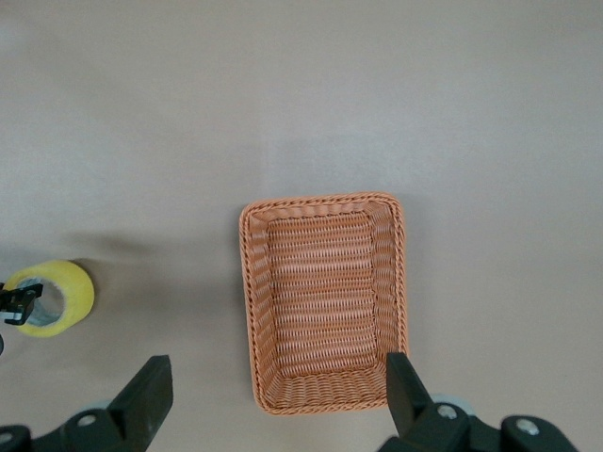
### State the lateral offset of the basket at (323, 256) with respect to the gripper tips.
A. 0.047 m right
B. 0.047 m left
A

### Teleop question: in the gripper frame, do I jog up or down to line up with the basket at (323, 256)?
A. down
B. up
A

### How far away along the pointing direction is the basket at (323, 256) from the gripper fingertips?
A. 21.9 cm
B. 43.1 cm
B

